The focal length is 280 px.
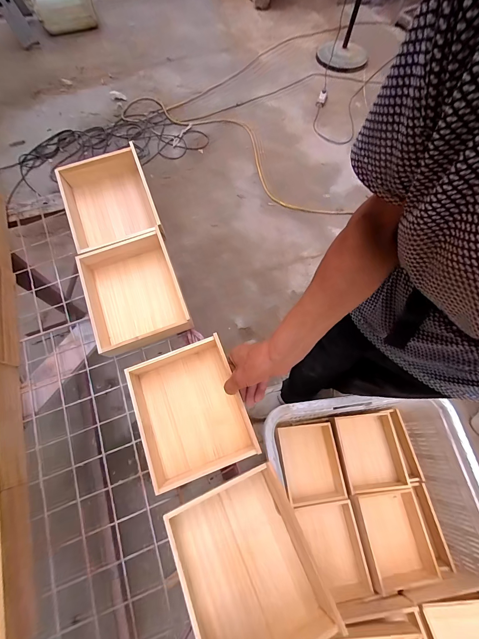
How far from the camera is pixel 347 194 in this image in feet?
5.449

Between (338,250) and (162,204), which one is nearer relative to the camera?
(338,250)

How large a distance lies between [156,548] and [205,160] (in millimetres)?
1897

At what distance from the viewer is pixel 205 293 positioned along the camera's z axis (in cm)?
141.5

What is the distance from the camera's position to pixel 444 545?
962mm

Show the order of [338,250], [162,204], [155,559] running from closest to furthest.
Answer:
[338,250], [155,559], [162,204]

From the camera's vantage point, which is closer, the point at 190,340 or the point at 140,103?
the point at 190,340

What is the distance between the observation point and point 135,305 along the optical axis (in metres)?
0.622

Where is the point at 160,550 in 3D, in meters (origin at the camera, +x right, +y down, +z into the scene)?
(-0.141, 0.403, 0.496)

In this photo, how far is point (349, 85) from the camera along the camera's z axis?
1.954 metres

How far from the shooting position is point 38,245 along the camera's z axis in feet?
2.164

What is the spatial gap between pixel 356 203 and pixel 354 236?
1.469 metres

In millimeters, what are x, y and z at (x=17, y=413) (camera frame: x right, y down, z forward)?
(-448, 186, 543)

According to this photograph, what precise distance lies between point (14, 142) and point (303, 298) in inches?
93.72

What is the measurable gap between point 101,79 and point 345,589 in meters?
3.217

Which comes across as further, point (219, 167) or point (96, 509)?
point (219, 167)

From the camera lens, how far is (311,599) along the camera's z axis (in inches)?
18.43

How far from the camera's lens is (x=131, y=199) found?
0.686 meters

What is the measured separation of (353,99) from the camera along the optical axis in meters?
1.922

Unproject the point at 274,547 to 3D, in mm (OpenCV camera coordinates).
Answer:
(58, 399, 510)

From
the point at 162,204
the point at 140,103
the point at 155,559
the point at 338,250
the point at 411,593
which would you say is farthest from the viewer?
the point at 140,103

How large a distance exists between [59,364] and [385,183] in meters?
0.656

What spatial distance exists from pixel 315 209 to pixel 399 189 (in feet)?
4.942
